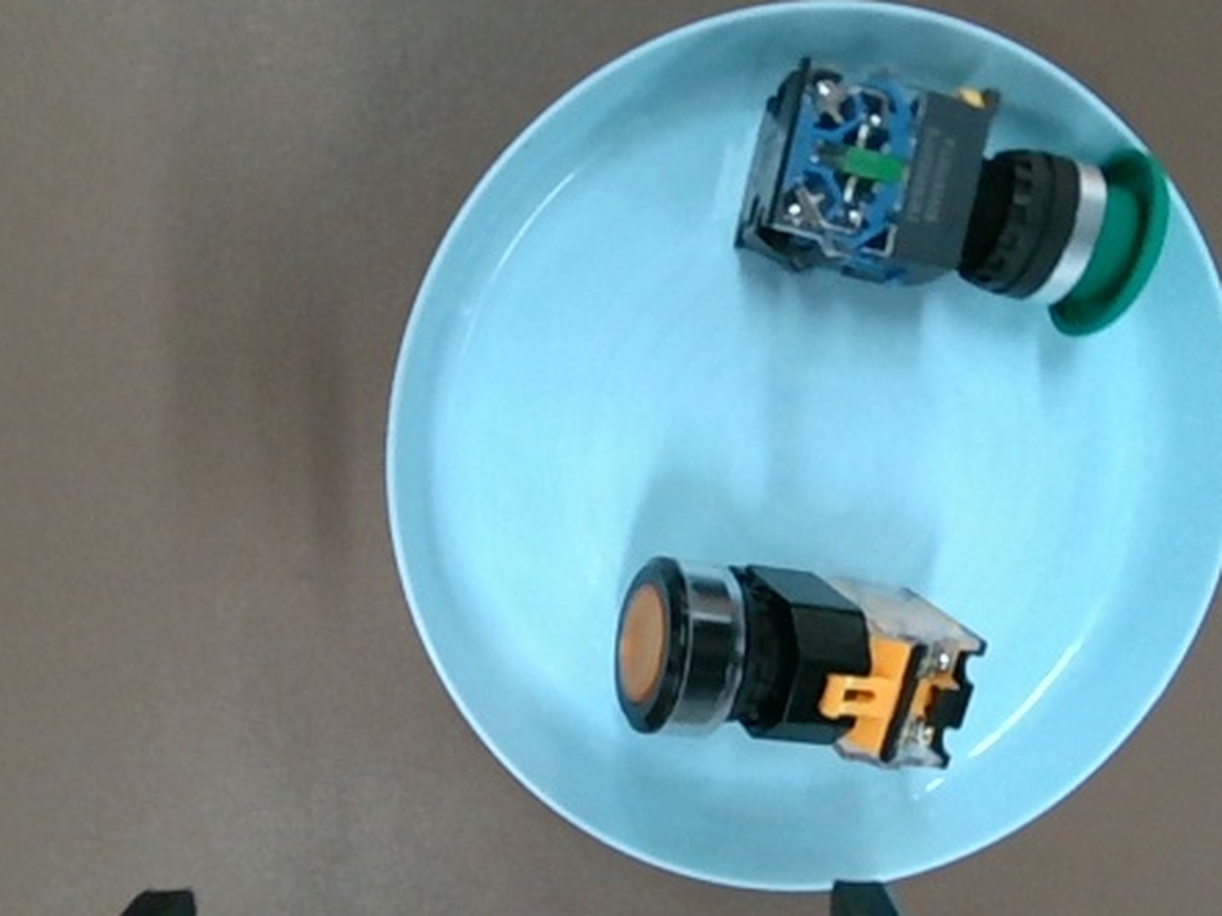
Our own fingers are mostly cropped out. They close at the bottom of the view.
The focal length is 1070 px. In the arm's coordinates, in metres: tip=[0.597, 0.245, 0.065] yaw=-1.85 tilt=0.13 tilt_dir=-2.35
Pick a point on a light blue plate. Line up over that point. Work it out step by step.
Light blue plate: at (624, 393)
Spot straight below the gripper: (507, 768)
Offset right in the picture: about 0.028 m
Offset up in the picture: about 0.074 m
Picture right, in the arm's axes = (cos(yaw), sin(yaw)) = (cos(-1.85), sin(-1.85)) = (-0.276, -0.961)
Picture up, in the arm's axes = (-sin(yaw), cos(yaw)) = (0.961, -0.276)
Move = offset right * picture right + offset up * picture up = 0.028 * (-0.276, -0.961) + 0.074 * (0.961, -0.276) = (0.063, -0.047) m
Goal = tip + move = (0.597, 0.245) + (0.063, -0.047) = (0.660, 0.198) m
Length of the move = sqrt(0.063^2 + (-0.047)^2) = 0.079 m
Lined up before moving (within 0.02 m)? 0.079 >= 0.02, so no
